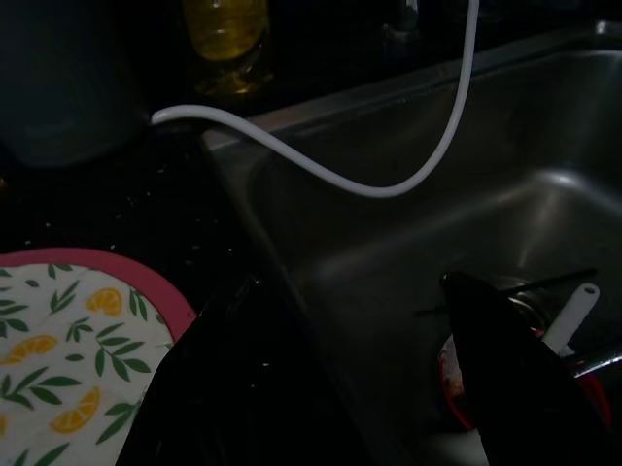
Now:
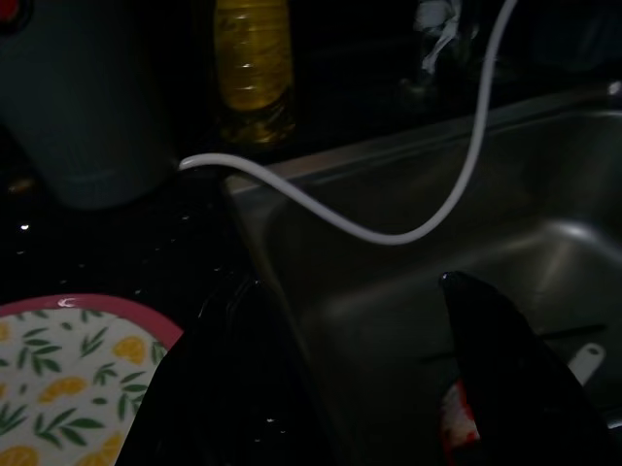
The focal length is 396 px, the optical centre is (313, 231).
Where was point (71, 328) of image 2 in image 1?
[38, 285]
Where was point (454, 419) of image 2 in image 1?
[452, 369]
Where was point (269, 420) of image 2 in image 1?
[265, 364]
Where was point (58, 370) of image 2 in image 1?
[25, 329]
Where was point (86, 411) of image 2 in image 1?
[59, 368]
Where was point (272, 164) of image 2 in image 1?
[252, 116]
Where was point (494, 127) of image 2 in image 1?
[481, 71]
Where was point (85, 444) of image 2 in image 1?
[59, 402]
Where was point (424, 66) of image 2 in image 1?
[408, 3]
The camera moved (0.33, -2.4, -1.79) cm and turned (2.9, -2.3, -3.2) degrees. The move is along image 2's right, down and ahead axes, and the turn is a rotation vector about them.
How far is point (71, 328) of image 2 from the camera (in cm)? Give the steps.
Same point in image 1: (38, 285)
Lens distortion: small
With the camera's turn undone = (38, 285) rotated by (-2.9, 2.3, 3.2) degrees = (56, 289)
Disparity in y = 289 - 328 = -39 px
Pixels from centre = 289 - 231 = 58 px
Depth = (focal length * move down - pixels from centre * move ahead) / disparity = (396 * (-2.4) - 58 * (-1.79)) / (-39) = (-950.4 - (-103.82)) / (-39) = -846.58 / (-39) = 21.7 cm
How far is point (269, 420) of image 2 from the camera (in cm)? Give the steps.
Same point in image 1: (265, 364)
Lens distortion: small
With the camera's turn undone = (265, 364) rotated by (-2.9, 2.3, 3.2) degrees = (272, 384)
Disparity in y = 384 - 420 = -36 px
Pixels from centre = 384 - 231 = 153 px
Depth = (focal length * move down - pixels from centre * move ahead) / disparity = (396 * (-2.4) - 153 * (-1.79)) / (-36) = (-950.4 - (-273.87)) / (-36) = -676.53 / (-36) = 18.8 cm
